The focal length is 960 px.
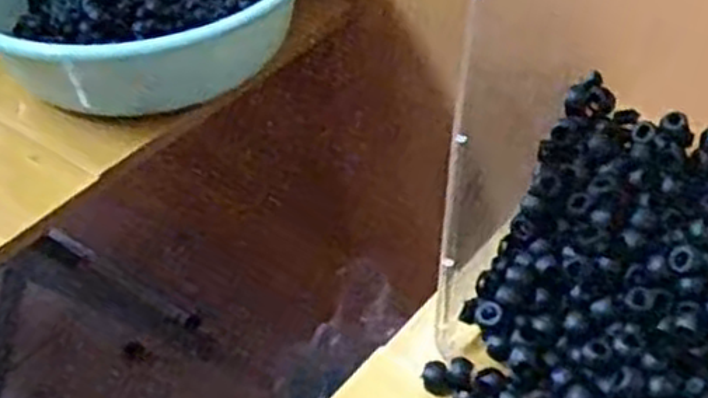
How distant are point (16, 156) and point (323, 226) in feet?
1.011

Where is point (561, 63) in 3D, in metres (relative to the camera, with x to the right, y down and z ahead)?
(0.165, -0.108, 0.763)

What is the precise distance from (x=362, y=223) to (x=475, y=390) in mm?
477

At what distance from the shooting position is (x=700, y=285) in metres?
0.534

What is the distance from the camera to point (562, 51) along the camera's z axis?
75.8 cm

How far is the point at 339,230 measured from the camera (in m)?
0.997

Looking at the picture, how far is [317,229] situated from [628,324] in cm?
49.4

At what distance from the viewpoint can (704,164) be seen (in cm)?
56.1

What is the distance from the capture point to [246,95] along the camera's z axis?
2.746ft

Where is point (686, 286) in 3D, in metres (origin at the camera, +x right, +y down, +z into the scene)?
(0.184, 0.048, 0.535)

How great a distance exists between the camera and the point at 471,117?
2.590ft

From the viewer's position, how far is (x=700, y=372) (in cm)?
51.8

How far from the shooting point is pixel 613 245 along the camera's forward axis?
0.549 meters

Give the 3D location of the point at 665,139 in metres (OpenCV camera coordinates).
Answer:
(0.183, -0.035, 0.566)

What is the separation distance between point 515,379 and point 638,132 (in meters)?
0.165

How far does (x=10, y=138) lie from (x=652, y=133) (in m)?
0.552

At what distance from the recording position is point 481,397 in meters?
0.530
